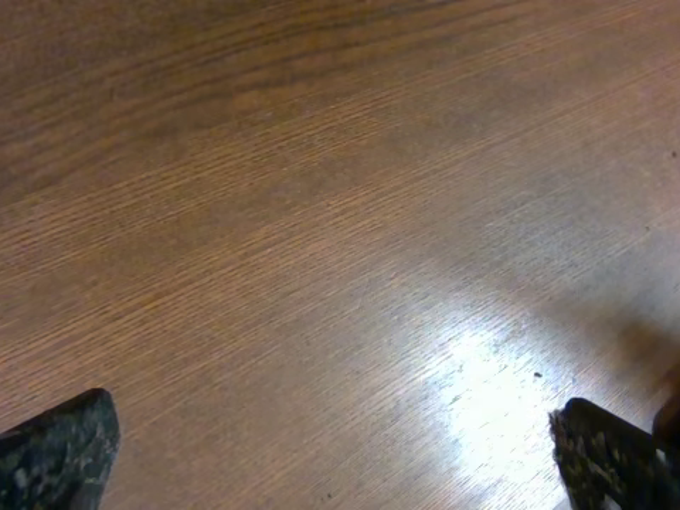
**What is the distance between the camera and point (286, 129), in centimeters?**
That's 23.2 cm.

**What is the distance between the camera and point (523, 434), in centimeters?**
That's 28.5 cm.

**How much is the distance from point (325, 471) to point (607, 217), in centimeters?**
Best guess: 25.1 cm.

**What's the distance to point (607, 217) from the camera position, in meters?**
About 0.317 m.

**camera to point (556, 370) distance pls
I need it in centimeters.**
Point (556, 370) sits about 29.6 cm away.

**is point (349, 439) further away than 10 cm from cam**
yes

